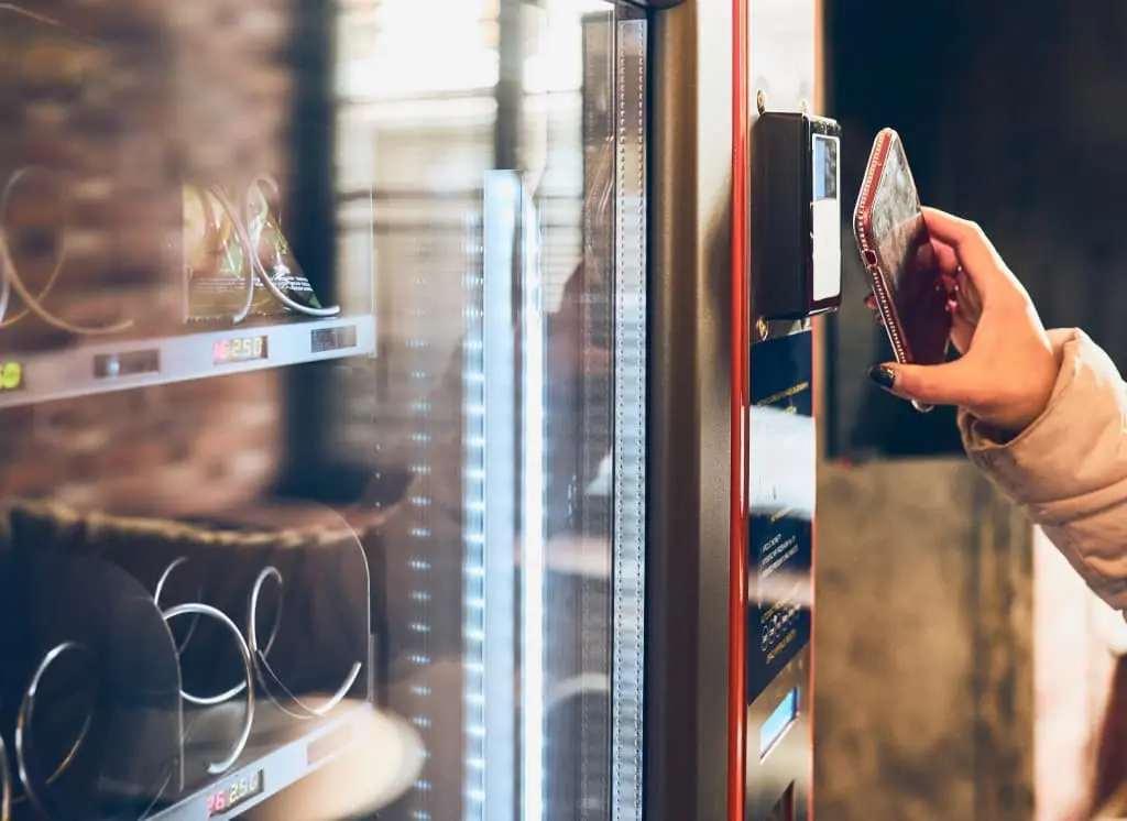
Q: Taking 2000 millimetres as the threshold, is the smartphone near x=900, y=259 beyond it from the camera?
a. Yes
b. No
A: b. No
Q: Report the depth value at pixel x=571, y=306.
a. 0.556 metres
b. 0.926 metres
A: b. 0.926 metres
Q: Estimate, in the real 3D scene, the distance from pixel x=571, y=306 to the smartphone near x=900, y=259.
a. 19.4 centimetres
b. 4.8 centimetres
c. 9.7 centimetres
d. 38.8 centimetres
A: a. 19.4 centimetres
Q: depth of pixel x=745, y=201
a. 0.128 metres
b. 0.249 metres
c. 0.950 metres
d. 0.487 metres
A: c. 0.950 metres
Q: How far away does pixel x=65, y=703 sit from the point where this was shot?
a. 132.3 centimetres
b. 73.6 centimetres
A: b. 73.6 centimetres
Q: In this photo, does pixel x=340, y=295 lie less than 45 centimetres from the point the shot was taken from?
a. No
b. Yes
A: a. No
